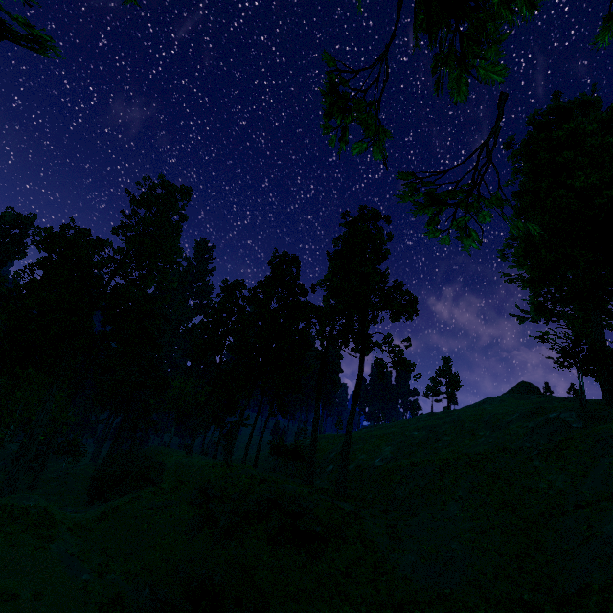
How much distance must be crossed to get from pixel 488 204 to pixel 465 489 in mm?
30240

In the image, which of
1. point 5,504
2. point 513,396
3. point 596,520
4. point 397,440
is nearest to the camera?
point 596,520

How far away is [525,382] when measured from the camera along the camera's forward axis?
62594 millimetres

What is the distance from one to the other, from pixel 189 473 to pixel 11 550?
14019mm

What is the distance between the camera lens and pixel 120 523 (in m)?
27.1

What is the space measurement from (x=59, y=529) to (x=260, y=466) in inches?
1195

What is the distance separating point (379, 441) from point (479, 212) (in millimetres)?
48915

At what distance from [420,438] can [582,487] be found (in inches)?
823

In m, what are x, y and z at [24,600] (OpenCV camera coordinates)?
(-15.95, 16.60, 17.33)

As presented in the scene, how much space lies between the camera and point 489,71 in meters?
2.33

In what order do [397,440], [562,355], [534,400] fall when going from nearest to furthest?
1. [562,355]
2. [397,440]
3. [534,400]

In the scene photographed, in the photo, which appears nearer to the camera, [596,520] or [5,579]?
[596,520]

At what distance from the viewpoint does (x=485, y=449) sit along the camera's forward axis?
31984 mm

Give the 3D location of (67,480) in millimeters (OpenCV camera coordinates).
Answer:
(-41445, 30150, 53156)

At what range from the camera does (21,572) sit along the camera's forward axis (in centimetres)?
1944

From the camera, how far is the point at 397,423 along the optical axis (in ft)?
203

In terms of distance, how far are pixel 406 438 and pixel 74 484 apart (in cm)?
5614

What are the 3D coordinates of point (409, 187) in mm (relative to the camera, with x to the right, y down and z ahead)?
(884, -1024, 2633)

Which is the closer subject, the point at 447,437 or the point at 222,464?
the point at 222,464

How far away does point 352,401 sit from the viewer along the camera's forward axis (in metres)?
35.5

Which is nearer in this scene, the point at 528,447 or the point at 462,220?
the point at 462,220

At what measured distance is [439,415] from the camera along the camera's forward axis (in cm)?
5634

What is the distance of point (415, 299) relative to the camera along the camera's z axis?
38.3 meters
